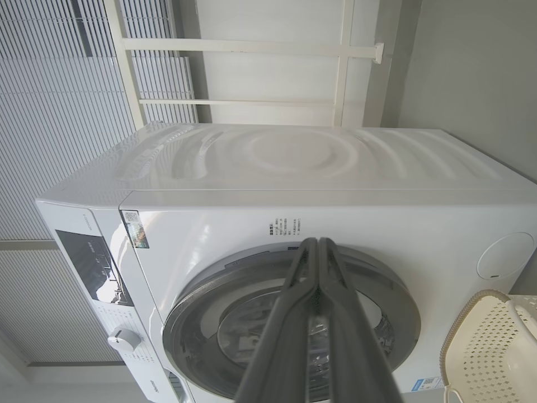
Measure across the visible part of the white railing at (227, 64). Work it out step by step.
Physical span ≈ 89.7 cm
Edges: (118, 64), (347, 64)
Apparent span = 347 - 118 = 229 px
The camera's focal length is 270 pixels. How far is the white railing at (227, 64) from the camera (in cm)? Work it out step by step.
Distance from the camera = focal length · physical span / apparent span = 270 · 89.7 / 229 = 105.8 cm
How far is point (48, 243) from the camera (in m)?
1.553
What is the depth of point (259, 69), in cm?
120.9
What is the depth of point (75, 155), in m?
1.370
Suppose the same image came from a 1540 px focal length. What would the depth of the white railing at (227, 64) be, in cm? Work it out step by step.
Distance from the camera = focal length · physical span / apparent span = 1540 · 89.7 / 229 = 603.2 cm
